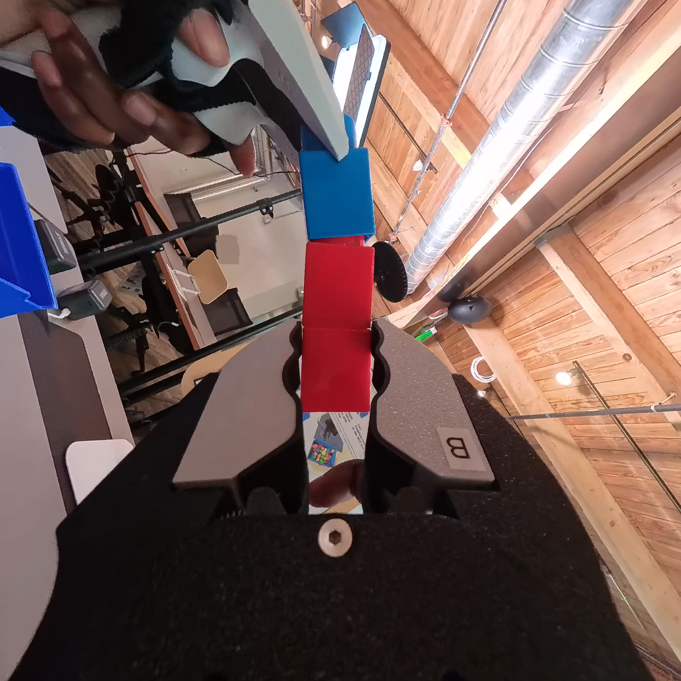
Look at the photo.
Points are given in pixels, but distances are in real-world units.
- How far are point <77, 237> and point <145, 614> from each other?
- 10.8 ft.
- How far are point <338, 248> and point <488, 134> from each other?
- 6.9 ft.
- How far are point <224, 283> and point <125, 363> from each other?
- 3.7 ft.
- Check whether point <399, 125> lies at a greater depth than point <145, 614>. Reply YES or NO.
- YES.
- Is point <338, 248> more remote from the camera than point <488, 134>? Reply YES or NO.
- NO.
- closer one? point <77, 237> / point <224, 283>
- Point <224, 283>.
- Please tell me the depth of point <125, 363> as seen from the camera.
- 7.3 ft.
